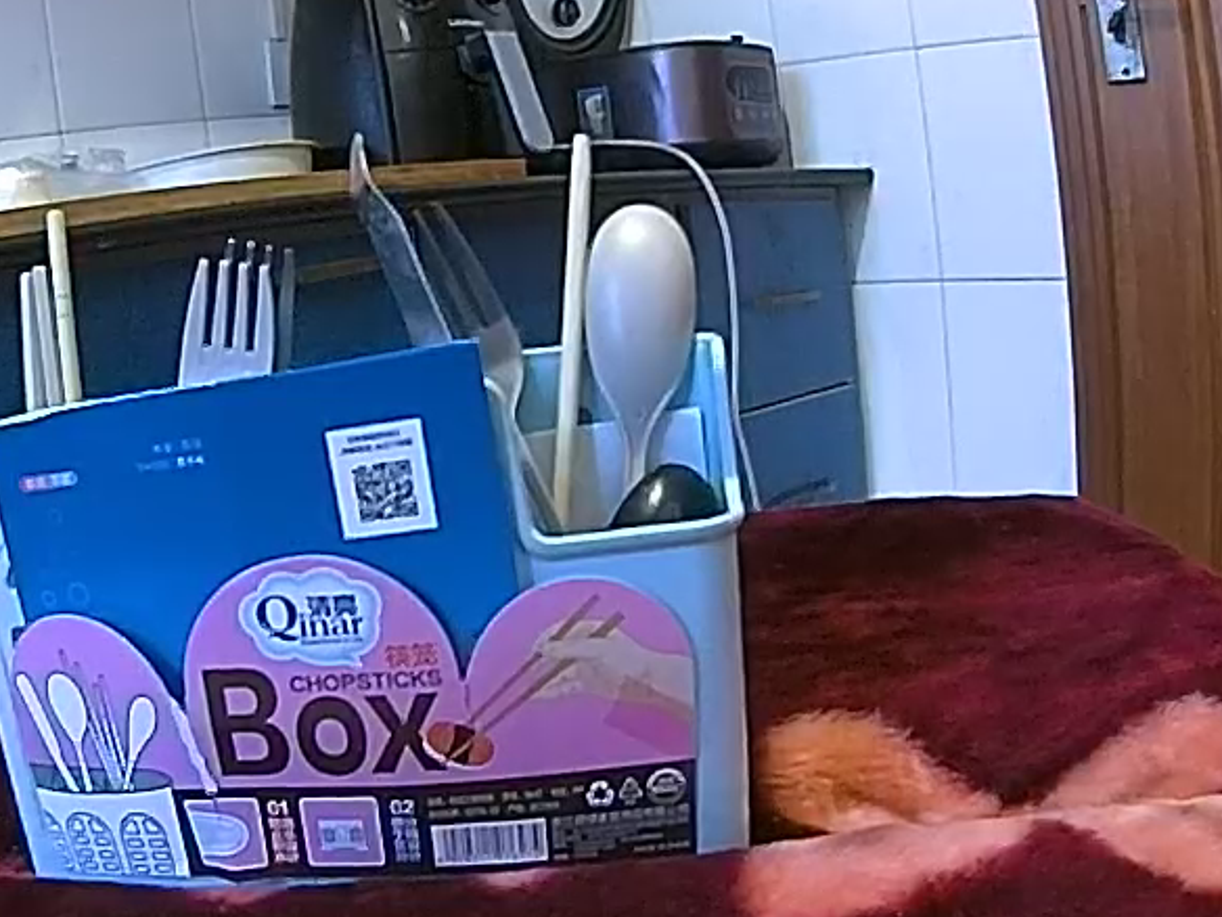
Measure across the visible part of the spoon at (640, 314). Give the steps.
True size ~ 7.0 cm
Edges: (640, 204), (640, 478)
Size in the image = 478 - 204 = 274 px
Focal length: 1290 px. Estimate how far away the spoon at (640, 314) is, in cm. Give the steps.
Depth = focal length * true size / size in the image = 1290 * 7.0 / 274 = 33.0 cm
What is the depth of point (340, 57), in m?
1.253
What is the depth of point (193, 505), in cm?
27.5
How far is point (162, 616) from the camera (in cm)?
28.4
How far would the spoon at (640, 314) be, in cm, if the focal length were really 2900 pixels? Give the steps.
Depth = focal length * true size / size in the image = 2900 * 7.0 / 274 = 74.1 cm
